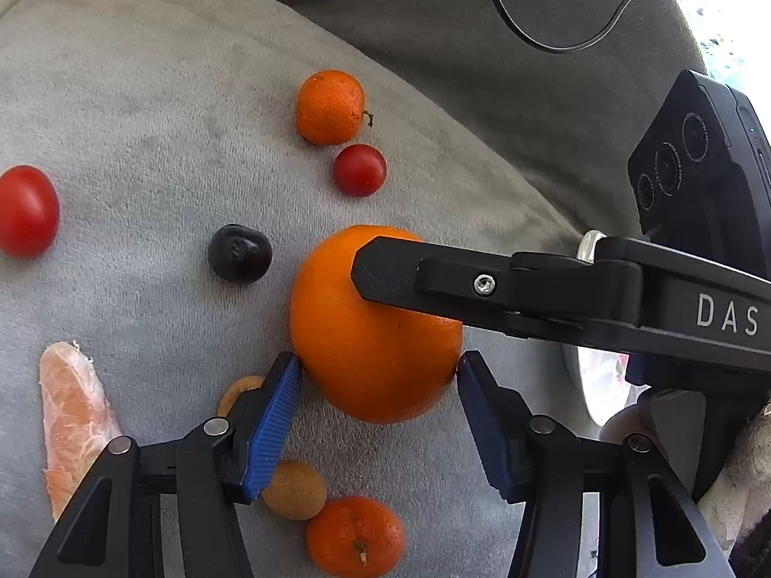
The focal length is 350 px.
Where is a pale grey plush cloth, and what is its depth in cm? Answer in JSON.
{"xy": [148, 80], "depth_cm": 11.1}
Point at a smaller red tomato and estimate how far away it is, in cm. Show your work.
Position in the image: (358, 170)
Edge pixels: (333, 170), (386, 170)
Apparent span = 386 - 333 = 53 px
Real span: about 2.5 cm
Depth = focal length * real span / apparent span = 350 * 2.5 / 53 = 16.5 cm
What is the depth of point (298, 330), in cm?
11.3
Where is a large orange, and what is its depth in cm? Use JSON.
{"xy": [383, 363], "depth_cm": 10.1}
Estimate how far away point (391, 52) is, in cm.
21.2
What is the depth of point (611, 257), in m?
0.050
